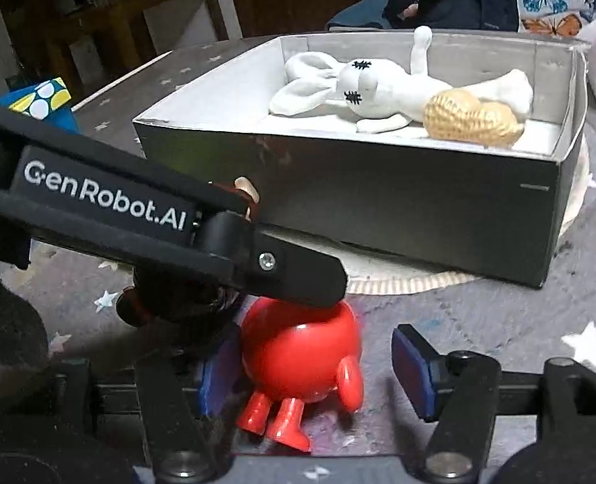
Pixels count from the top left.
whether the spot at pixel (249,17) is farther from the viewer than the spot at pixel (589,100) -> Yes
Given the spot at pixel (541,11) and the spot at pixel (399,190), return the one farther from the camera. -> spot at pixel (541,11)
Does the spot at pixel (203,198) or the spot at pixel (364,174) sit farther from the camera? -> spot at pixel (364,174)
